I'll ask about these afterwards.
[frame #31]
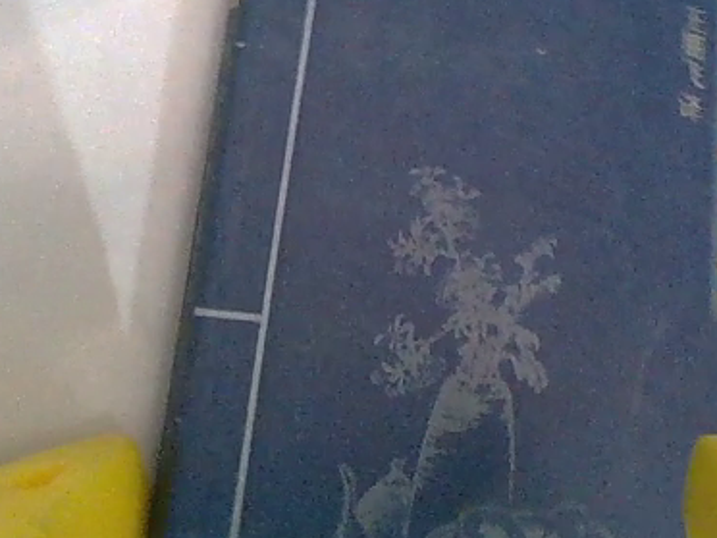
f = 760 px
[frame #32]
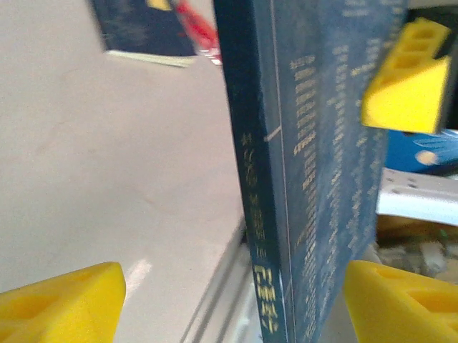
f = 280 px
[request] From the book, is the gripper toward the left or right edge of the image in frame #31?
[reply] left
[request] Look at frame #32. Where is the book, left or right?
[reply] left
